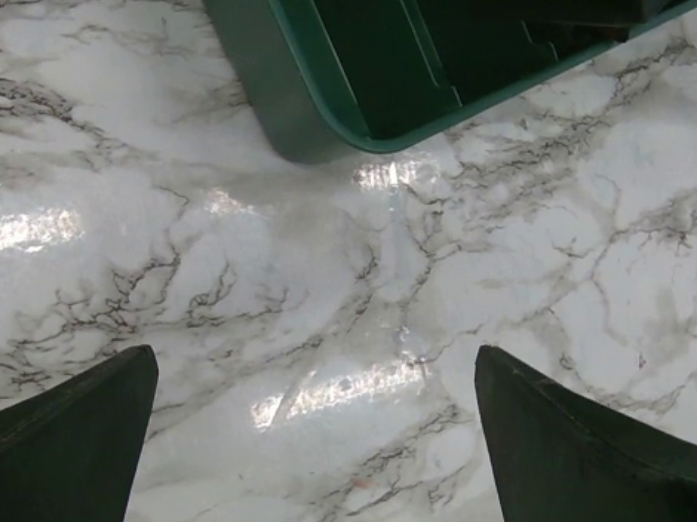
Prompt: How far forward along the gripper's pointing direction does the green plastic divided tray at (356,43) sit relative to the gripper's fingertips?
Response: 193 millimetres

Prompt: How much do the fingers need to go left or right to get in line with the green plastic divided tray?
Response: 17 millimetres to the right

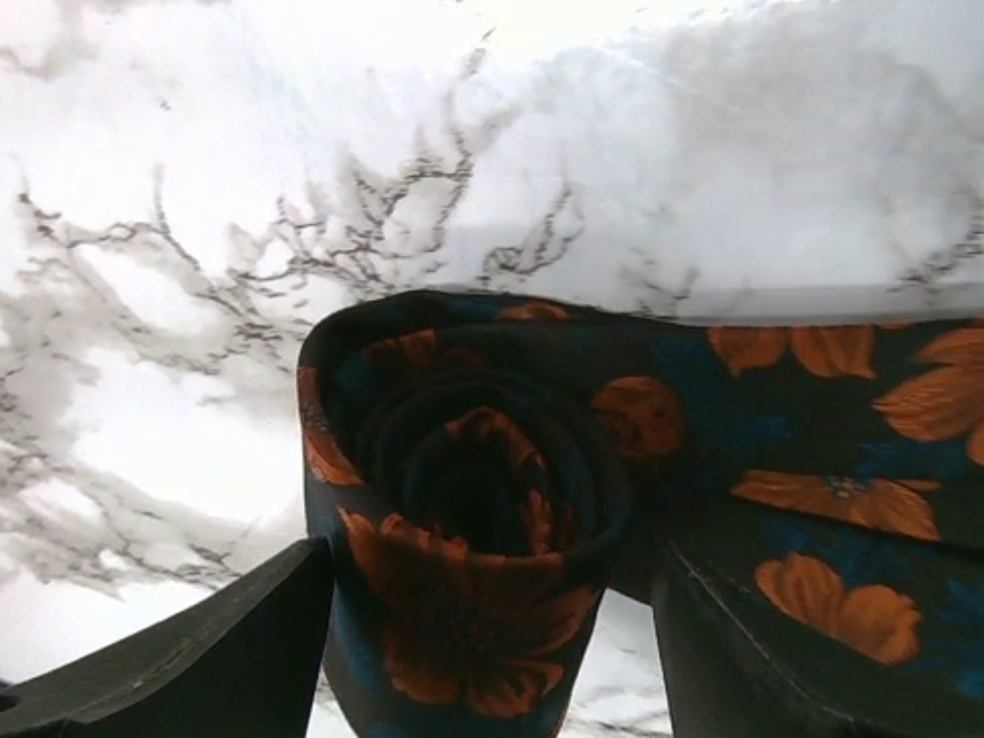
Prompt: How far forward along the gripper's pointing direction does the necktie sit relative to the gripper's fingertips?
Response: 16 millimetres

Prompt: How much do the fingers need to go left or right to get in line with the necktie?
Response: 90 millimetres to the right

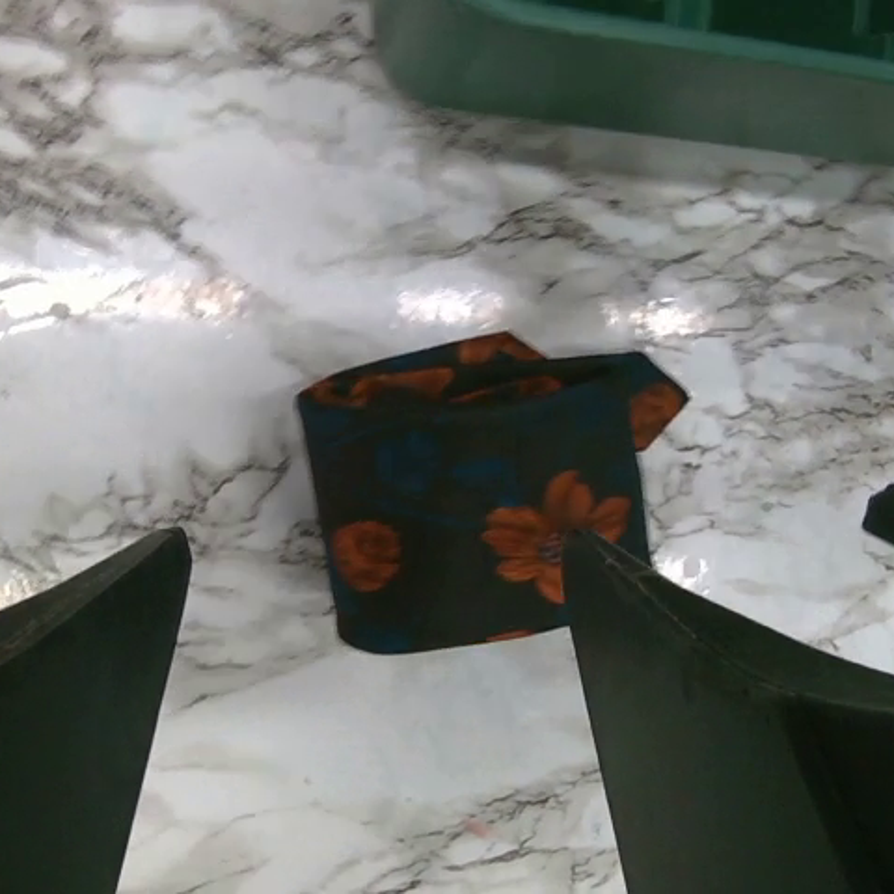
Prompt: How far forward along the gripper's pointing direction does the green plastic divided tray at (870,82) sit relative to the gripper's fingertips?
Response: 101 millimetres

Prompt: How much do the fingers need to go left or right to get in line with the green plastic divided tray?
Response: 121 millimetres to the right

